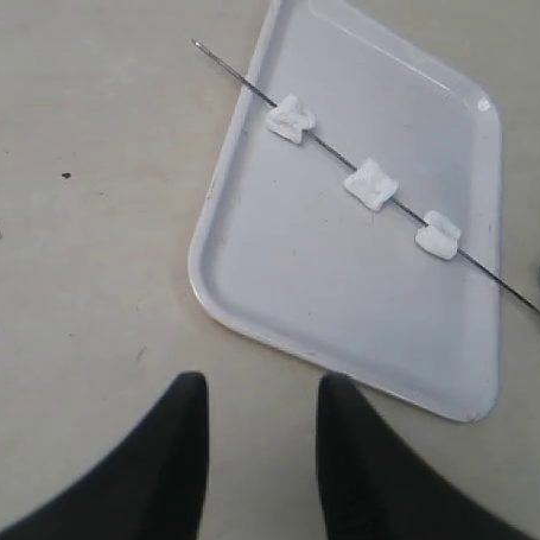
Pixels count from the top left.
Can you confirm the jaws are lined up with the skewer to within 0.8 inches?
no

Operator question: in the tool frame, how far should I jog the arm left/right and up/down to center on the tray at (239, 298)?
You'd move 0.5 inches left and 1.9 inches down.

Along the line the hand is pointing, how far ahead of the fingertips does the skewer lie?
About 10.2 inches.

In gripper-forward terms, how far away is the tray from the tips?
Estimated 6.5 inches.

